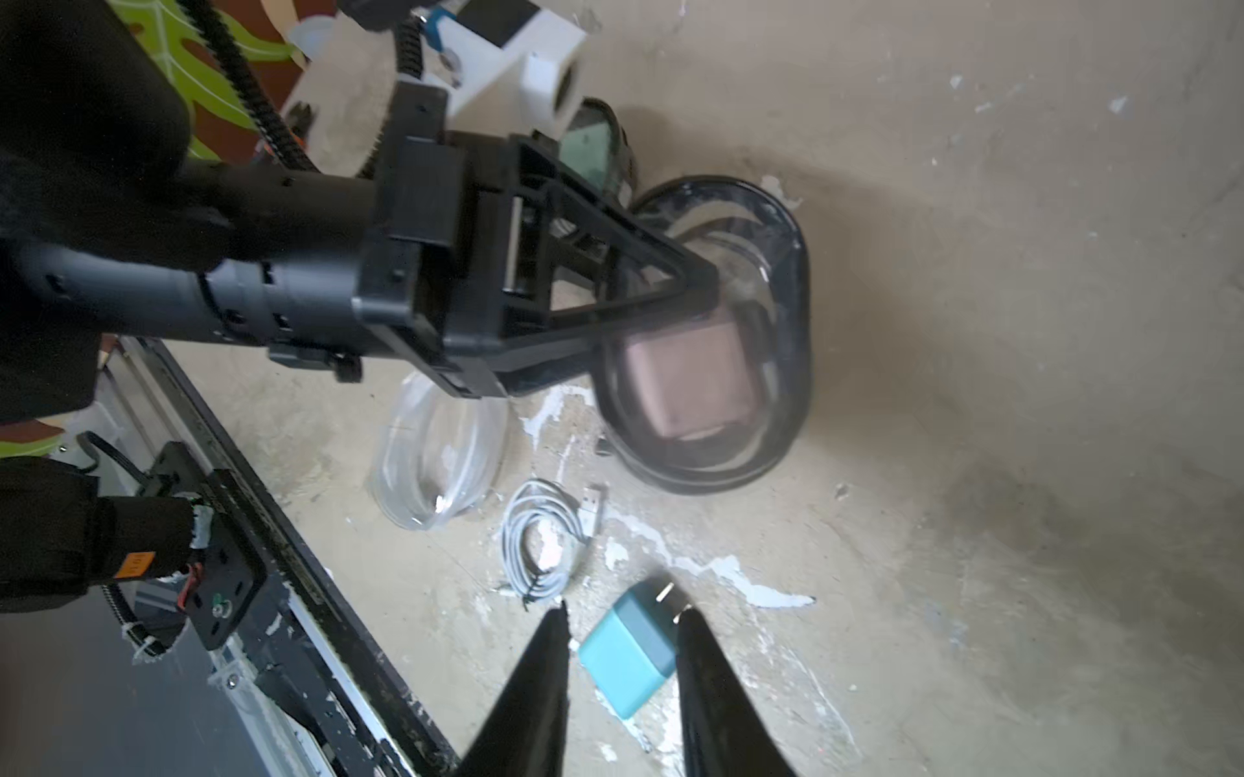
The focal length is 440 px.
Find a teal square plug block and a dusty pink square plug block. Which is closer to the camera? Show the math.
Teal square plug block: at (630, 662), depth ≈ 21.8 cm
Dusty pink square plug block: at (686, 384), depth ≈ 15.2 cm
Comparison: 15.2 < 21.8
Closer to the camera: dusty pink square plug block
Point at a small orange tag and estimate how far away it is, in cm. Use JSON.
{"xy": [135, 564], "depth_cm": 33.6}
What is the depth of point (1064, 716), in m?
0.18
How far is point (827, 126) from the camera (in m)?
0.27
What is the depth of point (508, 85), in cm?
16.3
